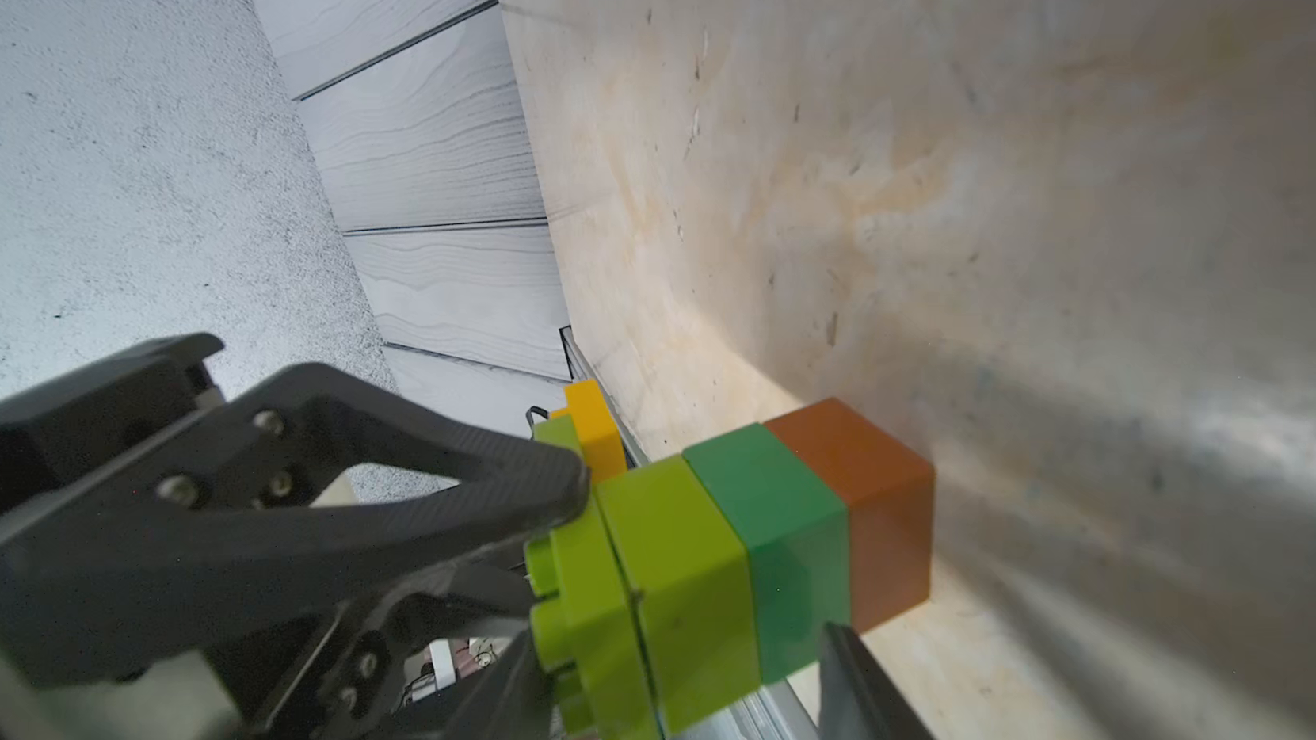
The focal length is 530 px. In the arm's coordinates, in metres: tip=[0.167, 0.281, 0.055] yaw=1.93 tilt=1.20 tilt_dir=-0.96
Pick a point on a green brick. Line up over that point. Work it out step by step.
Green brick: at (680, 552)
Where the gripper would land: (897, 549)
Gap right in the picture ~ -0.005 m
Gap up in the picture ~ 0.021 m
Picture right, in the arm's axes = (cos(yaw), sin(yaw)) = (cos(1.93), sin(1.93)) = (-0.352, 0.936)
Picture up, in the arm's axes = (-sin(yaw), cos(yaw)) = (-0.936, -0.352)
Move = gap right * picture right + gap up * picture up = -0.005 * (-0.352, 0.936) + 0.021 * (-0.936, -0.352) = (-0.018, -0.012) m
New position = tip + move = (0.167, 0.281) + (-0.018, -0.012) = (0.149, 0.269) m
Distance to move = sqrt((-0.018)**2 + (-0.012)**2) = 0.022 m
Lined up before the move (within 0.02 m)? 0.022 >= 0.02, so no
